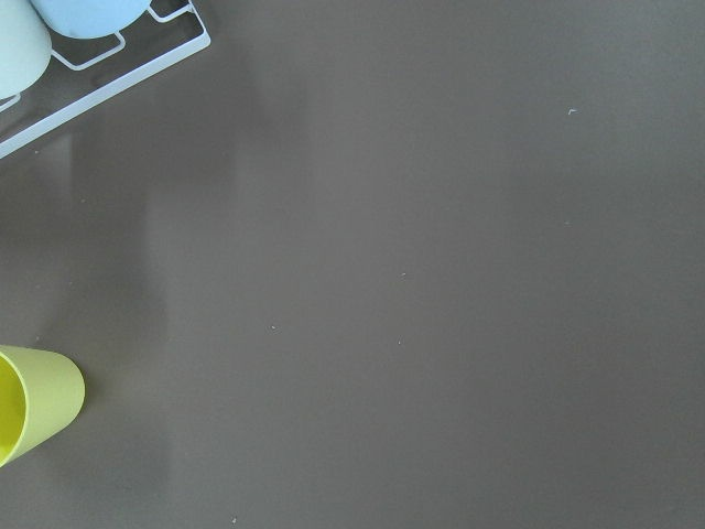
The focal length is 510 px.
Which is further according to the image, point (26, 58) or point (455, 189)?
point (455, 189)

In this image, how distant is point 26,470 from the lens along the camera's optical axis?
1.161 feet

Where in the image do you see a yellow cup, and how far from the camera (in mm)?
[33,402], 292 mm

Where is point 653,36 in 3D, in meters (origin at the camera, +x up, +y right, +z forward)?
(0.176, 0.230, 0.390)

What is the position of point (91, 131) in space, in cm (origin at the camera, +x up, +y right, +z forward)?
(10.1, -19.4, 38.0)

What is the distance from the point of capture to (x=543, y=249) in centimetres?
37.1

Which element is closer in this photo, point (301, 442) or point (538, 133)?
point (301, 442)

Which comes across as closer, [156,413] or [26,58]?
[26,58]

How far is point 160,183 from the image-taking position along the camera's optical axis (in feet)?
1.234

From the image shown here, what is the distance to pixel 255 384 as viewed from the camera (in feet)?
1.183

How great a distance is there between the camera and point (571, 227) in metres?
0.373

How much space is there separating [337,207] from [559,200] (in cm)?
16.2

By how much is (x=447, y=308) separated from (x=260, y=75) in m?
0.222

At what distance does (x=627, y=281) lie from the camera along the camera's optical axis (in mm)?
369

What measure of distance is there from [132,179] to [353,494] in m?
0.275

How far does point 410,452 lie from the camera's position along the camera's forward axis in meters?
0.356

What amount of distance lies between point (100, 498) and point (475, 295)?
0.297m

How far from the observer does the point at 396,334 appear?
365mm
